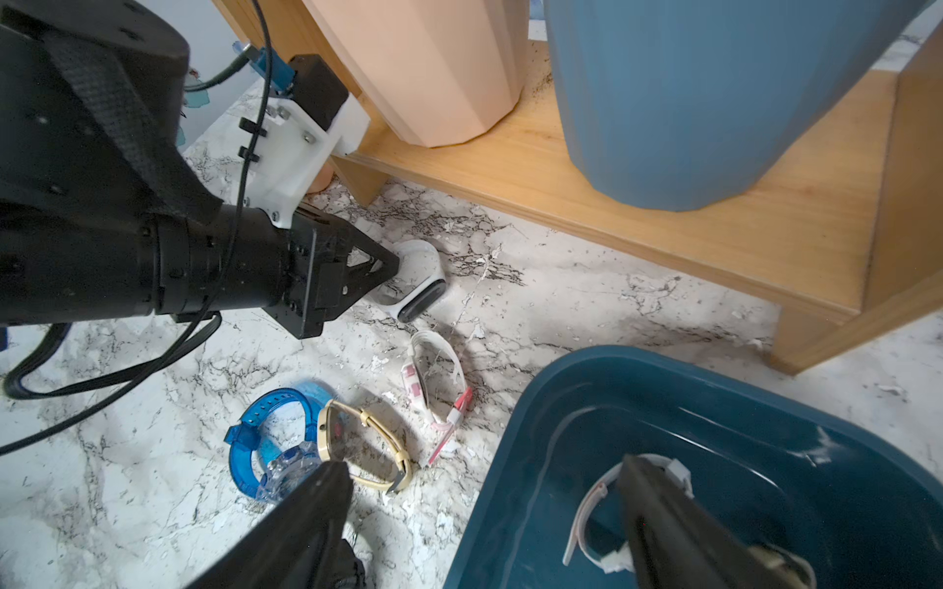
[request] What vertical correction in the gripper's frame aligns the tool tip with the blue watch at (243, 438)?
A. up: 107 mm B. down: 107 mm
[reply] B. down: 107 mm
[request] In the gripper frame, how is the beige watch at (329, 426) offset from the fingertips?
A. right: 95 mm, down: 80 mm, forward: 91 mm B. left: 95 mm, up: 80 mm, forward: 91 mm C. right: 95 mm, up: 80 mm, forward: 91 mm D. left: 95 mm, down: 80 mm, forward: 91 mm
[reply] D. left: 95 mm, down: 80 mm, forward: 91 mm
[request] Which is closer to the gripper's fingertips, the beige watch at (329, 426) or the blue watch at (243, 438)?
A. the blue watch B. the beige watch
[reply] B. the beige watch
